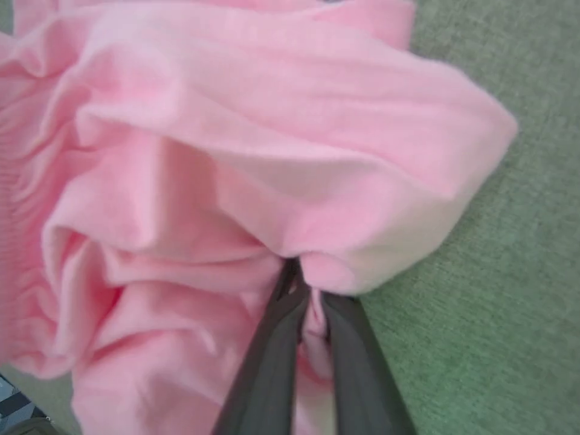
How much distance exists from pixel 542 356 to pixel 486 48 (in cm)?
10.2

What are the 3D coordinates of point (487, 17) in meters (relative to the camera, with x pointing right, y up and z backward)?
(0.066, 0.067, -0.090)

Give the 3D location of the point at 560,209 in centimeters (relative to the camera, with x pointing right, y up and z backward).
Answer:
(8.4, 0.2, -8.4)

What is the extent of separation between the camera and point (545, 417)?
8.7 centimetres

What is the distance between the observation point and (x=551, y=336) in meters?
0.09

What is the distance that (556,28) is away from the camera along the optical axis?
8.6cm

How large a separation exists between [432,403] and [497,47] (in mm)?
121

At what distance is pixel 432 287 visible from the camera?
0.308 feet

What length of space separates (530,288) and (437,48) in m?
0.08

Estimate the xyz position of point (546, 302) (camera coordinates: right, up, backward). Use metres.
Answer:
(0.080, -0.027, -0.085)

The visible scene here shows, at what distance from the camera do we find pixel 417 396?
9.7 centimetres

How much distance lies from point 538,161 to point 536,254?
2.9 centimetres

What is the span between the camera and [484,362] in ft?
0.30

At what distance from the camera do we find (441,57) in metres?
0.09

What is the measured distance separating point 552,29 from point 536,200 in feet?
0.19

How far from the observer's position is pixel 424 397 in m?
0.10

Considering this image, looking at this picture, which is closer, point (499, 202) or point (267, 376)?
point (267, 376)

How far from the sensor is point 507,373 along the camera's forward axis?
0.09m

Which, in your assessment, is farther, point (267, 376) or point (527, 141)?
point (527, 141)

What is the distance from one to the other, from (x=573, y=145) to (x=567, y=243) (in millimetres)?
31
